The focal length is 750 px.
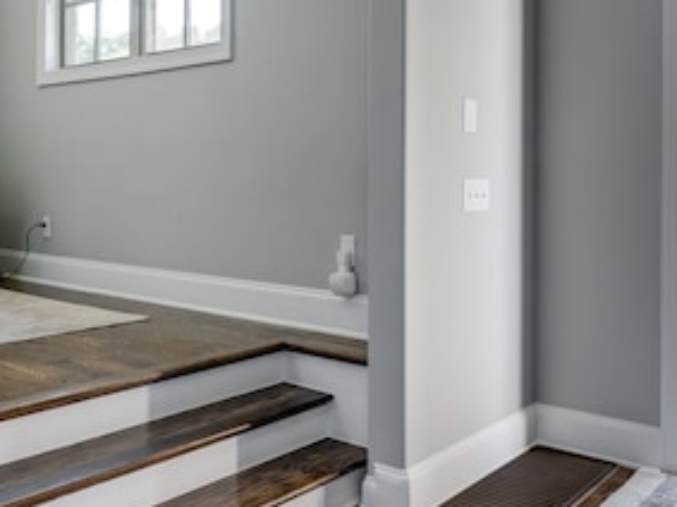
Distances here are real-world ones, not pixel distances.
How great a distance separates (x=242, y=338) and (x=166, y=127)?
1454mm

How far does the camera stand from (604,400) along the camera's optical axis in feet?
9.25

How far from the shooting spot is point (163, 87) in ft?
13.4

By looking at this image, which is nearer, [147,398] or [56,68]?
[147,398]

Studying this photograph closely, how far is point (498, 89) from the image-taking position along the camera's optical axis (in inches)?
106

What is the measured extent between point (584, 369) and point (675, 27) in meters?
1.34

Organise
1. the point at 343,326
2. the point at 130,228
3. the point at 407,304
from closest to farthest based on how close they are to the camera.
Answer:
the point at 407,304 < the point at 343,326 < the point at 130,228

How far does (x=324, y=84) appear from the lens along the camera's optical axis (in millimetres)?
3286

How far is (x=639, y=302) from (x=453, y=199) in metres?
0.83

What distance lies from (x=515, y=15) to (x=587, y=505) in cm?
178

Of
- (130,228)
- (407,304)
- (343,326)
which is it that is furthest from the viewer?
(130,228)

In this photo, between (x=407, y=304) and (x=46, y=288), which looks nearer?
(x=407, y=304)

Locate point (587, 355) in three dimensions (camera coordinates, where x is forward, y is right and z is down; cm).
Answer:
(286, 97, 40)

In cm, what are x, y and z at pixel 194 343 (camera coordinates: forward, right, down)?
(309, -53, 33)

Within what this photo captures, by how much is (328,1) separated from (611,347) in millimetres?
1859

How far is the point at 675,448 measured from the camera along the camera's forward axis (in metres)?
2.62

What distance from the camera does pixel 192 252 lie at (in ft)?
13.1

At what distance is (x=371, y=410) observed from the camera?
2489 millimetres

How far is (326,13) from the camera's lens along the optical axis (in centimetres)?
323

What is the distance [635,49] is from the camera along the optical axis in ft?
8.50

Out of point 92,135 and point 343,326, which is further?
point 92,135

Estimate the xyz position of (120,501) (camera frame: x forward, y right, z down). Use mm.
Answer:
(2251, -566, 660)

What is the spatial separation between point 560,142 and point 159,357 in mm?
1686
